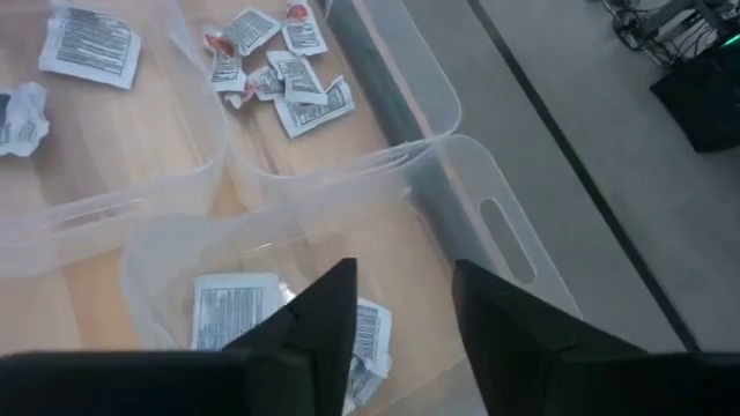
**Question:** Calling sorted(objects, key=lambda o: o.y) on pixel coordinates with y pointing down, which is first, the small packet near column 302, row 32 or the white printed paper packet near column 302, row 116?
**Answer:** The small packet.

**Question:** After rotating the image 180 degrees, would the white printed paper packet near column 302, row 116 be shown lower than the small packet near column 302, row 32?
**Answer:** No.

